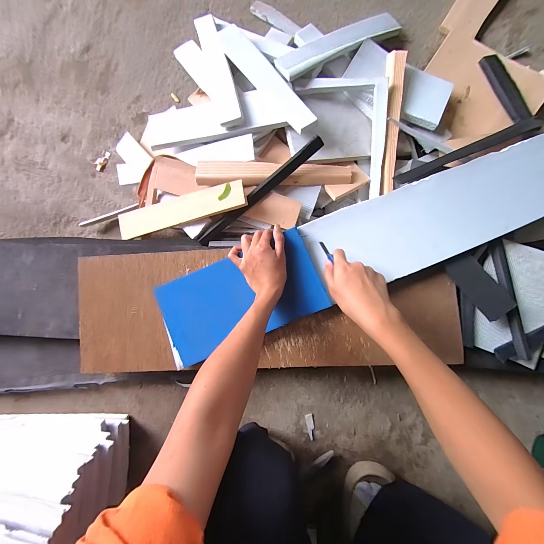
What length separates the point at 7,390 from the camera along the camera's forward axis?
51.7cm

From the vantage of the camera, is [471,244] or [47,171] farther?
[47,171]

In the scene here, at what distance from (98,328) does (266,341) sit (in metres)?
0.324

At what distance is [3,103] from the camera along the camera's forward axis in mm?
577

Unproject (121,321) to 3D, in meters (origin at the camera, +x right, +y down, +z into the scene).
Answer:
(-0.287, 0.094, 0.469)

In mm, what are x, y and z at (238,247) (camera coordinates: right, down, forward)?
(-60, -44, 439)

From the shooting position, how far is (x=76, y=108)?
0.564 meters

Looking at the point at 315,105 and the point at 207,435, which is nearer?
the point at 207,435

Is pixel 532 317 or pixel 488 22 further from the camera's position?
pixel 488 22

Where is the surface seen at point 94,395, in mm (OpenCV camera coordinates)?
(-387, 269, 535)

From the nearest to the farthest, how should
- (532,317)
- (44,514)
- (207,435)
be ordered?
(207,435)
(44,514)
(532,317)

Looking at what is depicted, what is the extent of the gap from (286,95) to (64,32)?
22.41 inches

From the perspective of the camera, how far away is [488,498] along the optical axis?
0.226 m

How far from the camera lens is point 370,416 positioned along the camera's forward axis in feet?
1.657

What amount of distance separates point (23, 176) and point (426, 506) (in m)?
1.051

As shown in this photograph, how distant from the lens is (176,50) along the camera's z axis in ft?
1.755

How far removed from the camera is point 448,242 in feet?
1.383

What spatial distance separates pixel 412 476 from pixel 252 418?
34.2cm

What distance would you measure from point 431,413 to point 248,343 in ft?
0.692

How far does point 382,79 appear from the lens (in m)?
0.453

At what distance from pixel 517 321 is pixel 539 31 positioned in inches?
24.05

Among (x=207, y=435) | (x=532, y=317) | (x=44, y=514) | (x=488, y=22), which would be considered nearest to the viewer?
(x=207, y=435)

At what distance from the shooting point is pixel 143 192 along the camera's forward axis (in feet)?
1.612
